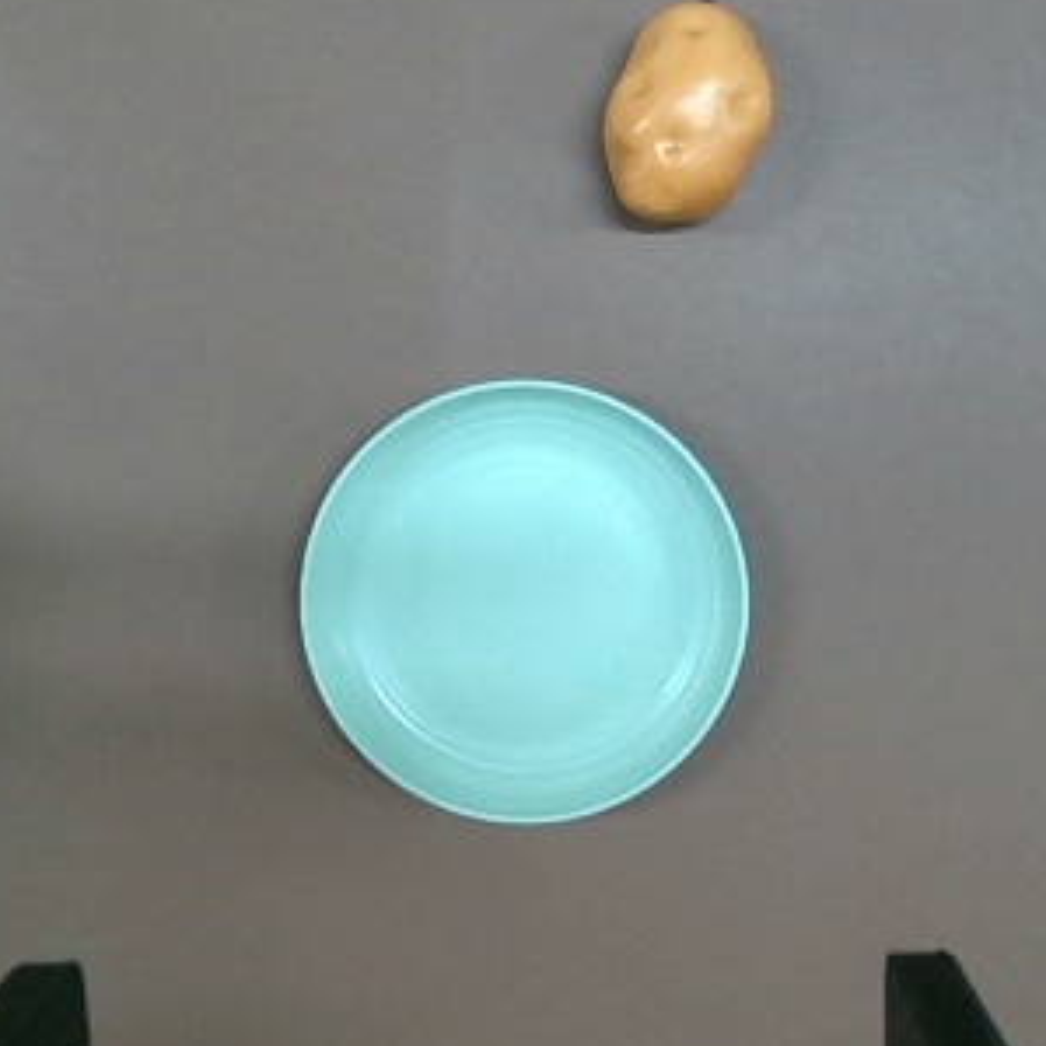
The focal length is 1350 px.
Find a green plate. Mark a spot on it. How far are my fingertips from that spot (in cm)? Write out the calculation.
Where the fingertips would meet: pixel (501, 945), depth ≈ 15.5 cm
Green plate: pixel (526, 575), depth ≈ 60.7 cm
Forward = object depth - fingertip depth = 60.7 - 15.5 = 45.2 cm
Right of the fingertips ≈ -1.7 cm
Down from the fingertips ≈ -1.1 cm
Distance = sqrt(forward^2 + right^2 + down^2) = sqrt(45.2^2 + (-1.7)^2 + (-1.1)^2) = 45.2 cm
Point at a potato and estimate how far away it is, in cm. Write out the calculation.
Pixel: (690, 103)
Opposite edges: (637, 216), (737, 16)
Size in the image = sqrt((737 - 637)^2 + (216 - 16)^2) = 224 px
Actual size ≈ 9.1 cm
Distance = focal length * actual size / size in the image = 1350 * 9.1 / 224 = 54.8 cm
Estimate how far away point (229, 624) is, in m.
0.622
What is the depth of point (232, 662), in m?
0.624
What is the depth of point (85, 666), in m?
0.625
